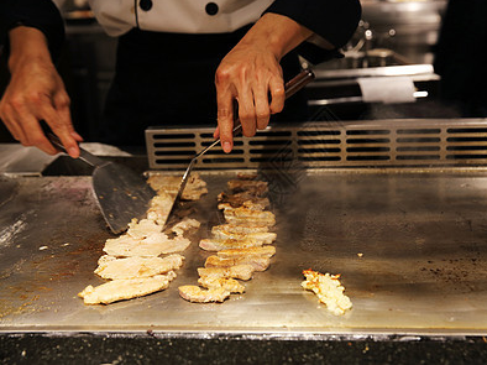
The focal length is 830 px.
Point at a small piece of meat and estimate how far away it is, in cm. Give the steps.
Pixel: (125, 288)
Edges: (79, 296), (174, 277)
Span in the image = √((174 − 79)² + (296 − 277)²) = 97 px
Actual span ≈ 10.5 cm
Distance from the camera = focal length × actual span ÷ span in the image = 830 × 10.5 ÷ 97 = 89.8 cm
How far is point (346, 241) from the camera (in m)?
0.988
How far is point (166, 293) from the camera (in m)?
0.900
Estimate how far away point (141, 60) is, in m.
1.321
